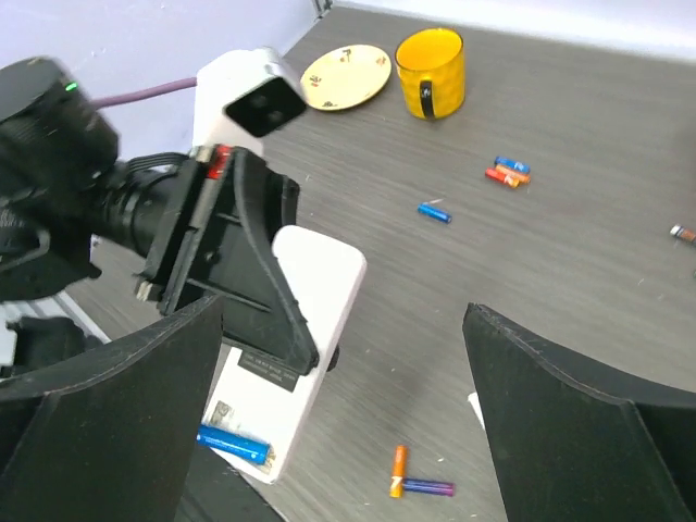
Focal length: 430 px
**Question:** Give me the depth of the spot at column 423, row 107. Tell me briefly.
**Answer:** 55.3 centimeters.

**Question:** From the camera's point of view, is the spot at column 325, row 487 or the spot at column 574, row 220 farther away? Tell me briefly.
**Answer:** The spot at column 574, row 220 is the more distant one.

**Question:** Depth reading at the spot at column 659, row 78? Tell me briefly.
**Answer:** I'd estimate 53.8 centimeters.

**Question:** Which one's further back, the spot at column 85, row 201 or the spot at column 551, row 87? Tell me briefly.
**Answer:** The farther one is the spot at column 551, row 87.

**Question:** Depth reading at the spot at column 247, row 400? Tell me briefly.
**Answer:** About 22.8 centimeters from the camera.

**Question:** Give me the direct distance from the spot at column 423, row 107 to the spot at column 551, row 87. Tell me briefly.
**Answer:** Looks like 18.7 centimeters.

